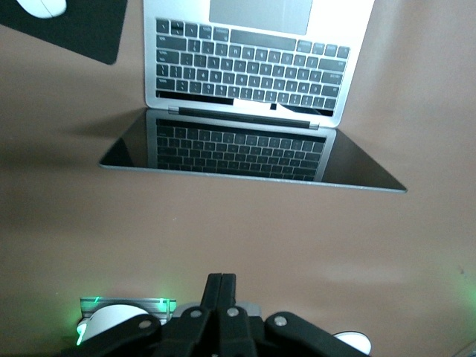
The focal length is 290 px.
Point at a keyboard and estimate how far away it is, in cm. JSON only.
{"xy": [204, 59], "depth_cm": 40.1}
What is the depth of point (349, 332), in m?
0.717
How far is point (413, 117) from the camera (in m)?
0.471
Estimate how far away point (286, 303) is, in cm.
64.6
